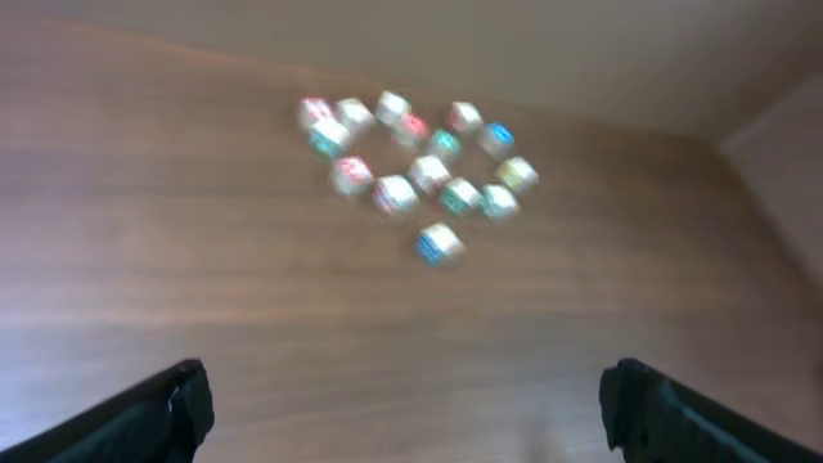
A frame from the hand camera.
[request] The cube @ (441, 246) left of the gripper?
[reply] no
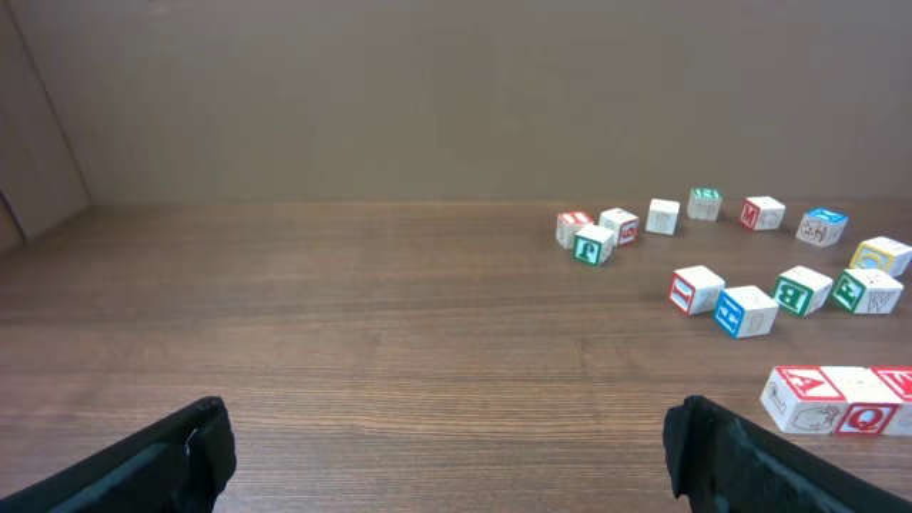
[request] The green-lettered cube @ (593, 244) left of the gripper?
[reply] no
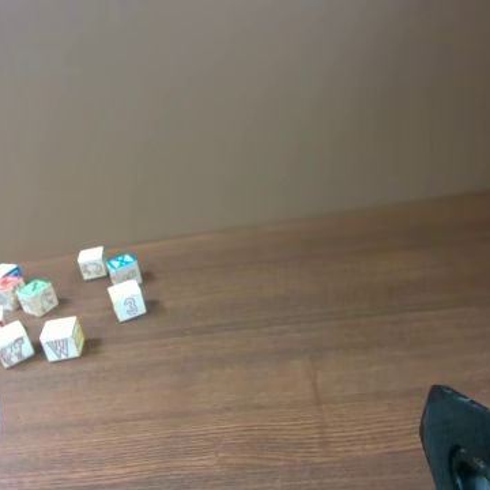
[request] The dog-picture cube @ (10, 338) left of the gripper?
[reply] yes
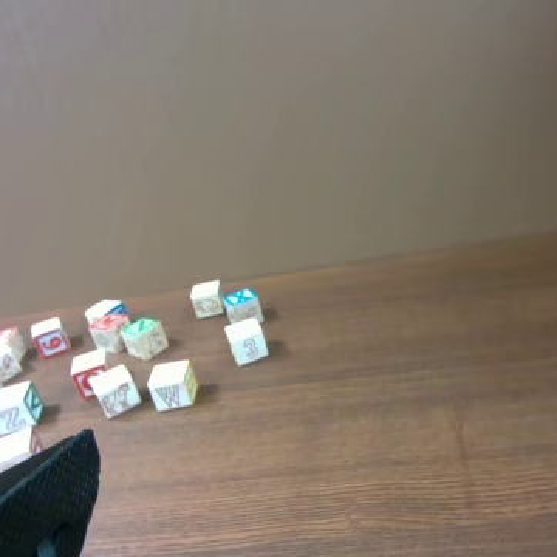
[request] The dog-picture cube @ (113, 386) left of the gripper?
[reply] yes
